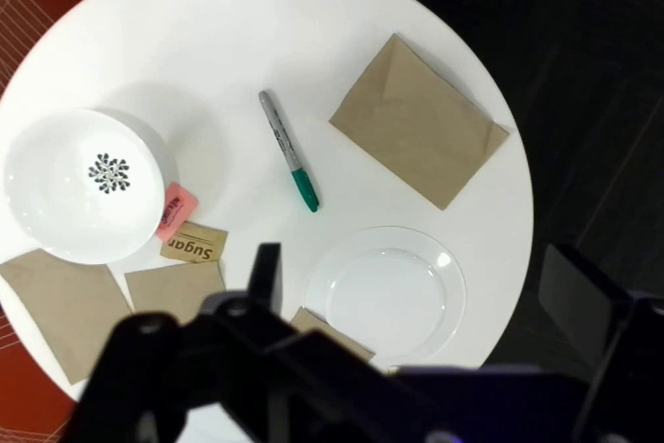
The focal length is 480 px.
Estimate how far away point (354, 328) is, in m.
0.575
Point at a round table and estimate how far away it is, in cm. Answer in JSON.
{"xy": [210, 40], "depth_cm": 47.5}
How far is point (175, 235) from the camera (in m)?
0.527
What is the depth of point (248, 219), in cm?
53.2
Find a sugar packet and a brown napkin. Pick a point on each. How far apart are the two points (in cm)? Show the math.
Sugar packet: pixel (195, 243), depth: about 53.0 cm
Brown napkin: pixel (417, 122), depth: about 50.2 cm
Offset across the image: about 26.9 cm
Depth offset = 53.0 - 50.2 = 2.8 cm
Total distance = sqrt(offset across the image^2 + depth offset^2) = sqrt(26.9^2 + 2.8^2) = 27.0 cm
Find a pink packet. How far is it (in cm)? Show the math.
Position in the image: (178, 211)
Opposite edges: (155, 235), (186, 190)
Apparent size = sqrt((186 - 155)^2 + (235 - 190)^2) = 55 px
Actual size: about 6.0 cm
Distance = focal length * actual size / apparent size = 480 * 6.0 / 55 = 52.4 cm
